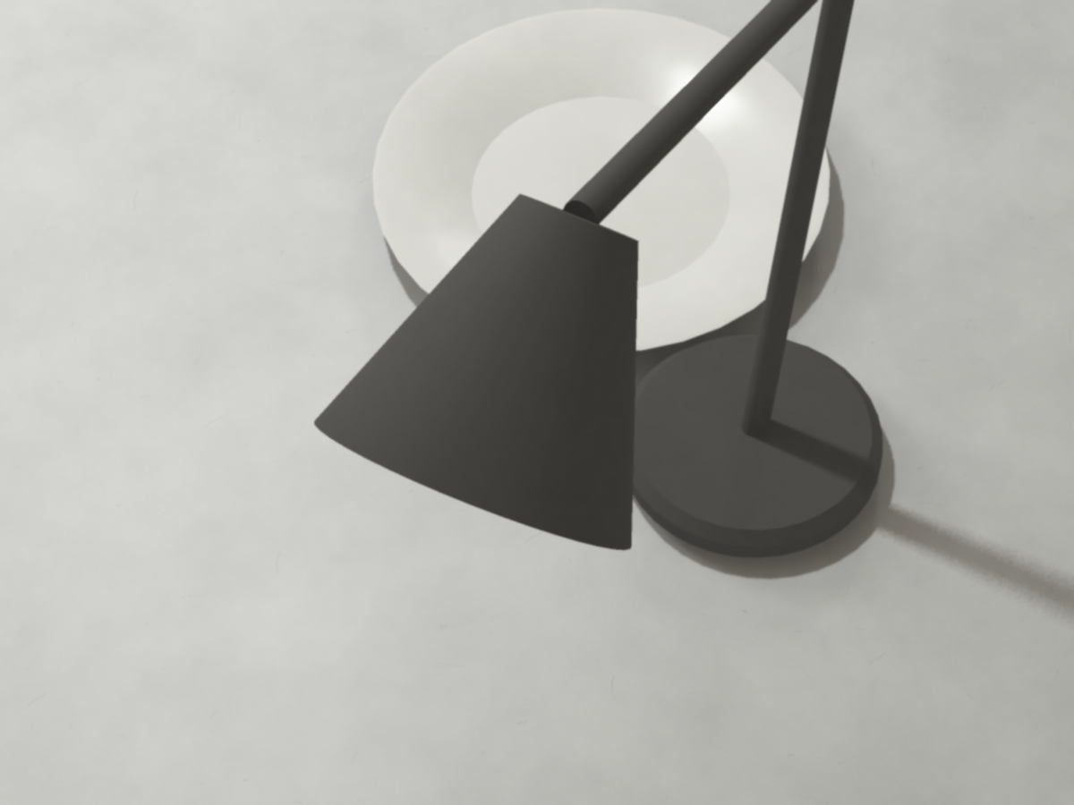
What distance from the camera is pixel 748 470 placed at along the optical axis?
3.900 feet

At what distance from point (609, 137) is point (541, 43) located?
6.0 centimetres

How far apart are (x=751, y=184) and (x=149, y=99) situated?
28.7cm

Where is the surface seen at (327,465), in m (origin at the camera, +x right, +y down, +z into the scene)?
(-0.089, 0.027, 1.217)

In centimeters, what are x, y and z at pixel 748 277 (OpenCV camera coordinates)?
(9.3, -5.5, 125.6)

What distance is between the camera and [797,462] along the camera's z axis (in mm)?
1191

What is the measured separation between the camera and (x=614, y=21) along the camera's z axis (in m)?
1.348

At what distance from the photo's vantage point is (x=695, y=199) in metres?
1.296

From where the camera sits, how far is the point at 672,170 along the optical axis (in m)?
1.307

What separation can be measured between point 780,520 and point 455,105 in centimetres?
27.5

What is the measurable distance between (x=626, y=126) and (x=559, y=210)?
1.499 ft

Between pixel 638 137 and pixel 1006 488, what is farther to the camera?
pixel 1006 488

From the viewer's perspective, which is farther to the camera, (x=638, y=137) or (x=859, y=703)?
(x=859, y=703)

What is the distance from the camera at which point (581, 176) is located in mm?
1306

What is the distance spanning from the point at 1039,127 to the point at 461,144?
26.7cm

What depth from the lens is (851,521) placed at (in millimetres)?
1188

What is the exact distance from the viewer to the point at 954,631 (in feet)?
3.808

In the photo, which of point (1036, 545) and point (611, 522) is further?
point (1036, 545)

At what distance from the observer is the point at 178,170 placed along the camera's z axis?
131.9 centimetres

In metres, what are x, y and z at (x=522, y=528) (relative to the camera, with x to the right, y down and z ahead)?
(-0.006, 0.052, 1.196)

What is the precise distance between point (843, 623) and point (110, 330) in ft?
1.148
